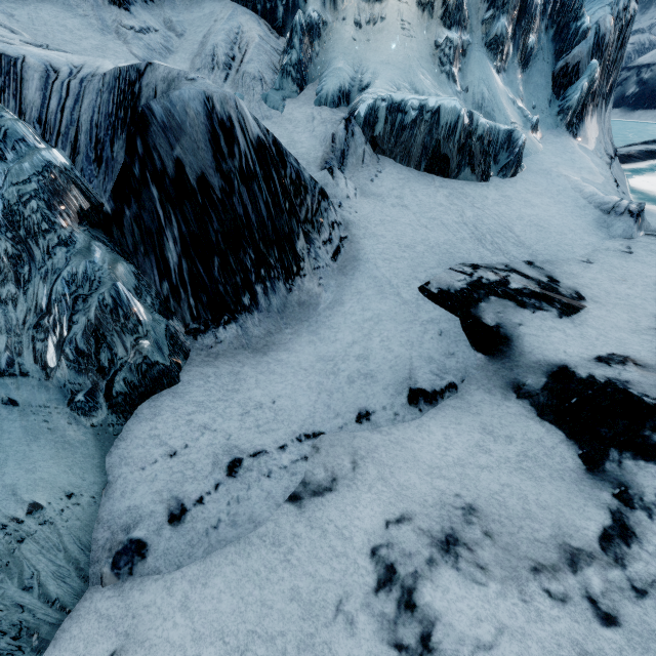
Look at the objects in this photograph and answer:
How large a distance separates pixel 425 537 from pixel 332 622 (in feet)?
3.24

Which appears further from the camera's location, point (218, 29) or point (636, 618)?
point (218, 29)

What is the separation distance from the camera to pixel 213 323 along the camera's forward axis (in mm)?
4203

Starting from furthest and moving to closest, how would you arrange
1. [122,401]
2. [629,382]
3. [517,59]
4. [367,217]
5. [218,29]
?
[517,59]
[218,29]
[367,217]
[629,382]
[122,401]

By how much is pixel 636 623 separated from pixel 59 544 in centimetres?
441

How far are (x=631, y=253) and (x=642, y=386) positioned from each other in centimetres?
484

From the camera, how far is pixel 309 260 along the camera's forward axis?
5.07 meters

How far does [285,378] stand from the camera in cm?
414

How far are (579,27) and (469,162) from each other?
7912 mm

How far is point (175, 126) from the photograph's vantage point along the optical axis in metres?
3.45

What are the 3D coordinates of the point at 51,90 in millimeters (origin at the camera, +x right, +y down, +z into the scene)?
(-3481, -2990, 4133)

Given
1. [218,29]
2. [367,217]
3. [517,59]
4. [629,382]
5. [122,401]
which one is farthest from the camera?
[517,59]

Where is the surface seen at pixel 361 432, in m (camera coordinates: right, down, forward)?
(0.38, 1.20, 3.77)

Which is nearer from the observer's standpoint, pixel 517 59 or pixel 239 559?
pixel 239 559

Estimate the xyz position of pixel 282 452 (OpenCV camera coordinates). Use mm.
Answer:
(-485, 1324, 3486)

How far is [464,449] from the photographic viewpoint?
3.57 metres

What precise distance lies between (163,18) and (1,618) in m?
11.6

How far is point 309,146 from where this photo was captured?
23.2ft

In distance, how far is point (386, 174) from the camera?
23.9ft

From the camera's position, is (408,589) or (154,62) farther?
(154,62)

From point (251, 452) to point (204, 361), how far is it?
4.19 feet

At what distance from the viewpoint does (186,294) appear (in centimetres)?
395

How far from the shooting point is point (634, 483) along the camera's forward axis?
10.00 feet
